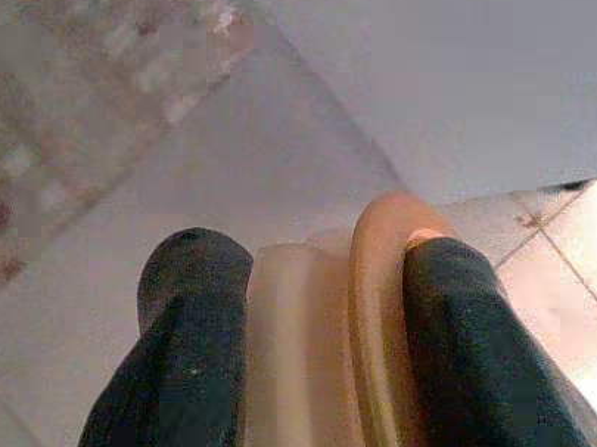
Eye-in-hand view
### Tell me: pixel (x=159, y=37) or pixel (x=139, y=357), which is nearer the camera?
Pixel (x=139, y=357), I think.

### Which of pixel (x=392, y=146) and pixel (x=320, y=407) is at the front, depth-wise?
Pixel (x=320, y=407) is nearer.

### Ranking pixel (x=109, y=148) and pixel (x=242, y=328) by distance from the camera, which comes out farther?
Pixel (x=109, y=148) is deeper.

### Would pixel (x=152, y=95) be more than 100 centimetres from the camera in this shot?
No.

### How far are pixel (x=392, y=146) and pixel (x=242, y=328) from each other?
About 58.5 centimetres, straight-line.

